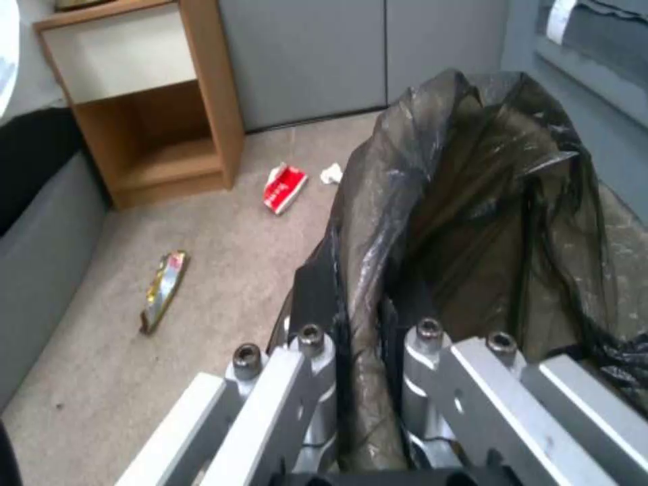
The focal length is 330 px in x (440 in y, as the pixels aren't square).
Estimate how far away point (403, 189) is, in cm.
12.2
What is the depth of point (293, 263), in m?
0.836
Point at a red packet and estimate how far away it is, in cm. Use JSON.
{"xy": [287, 179], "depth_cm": 102.1}
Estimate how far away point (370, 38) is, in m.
1.185
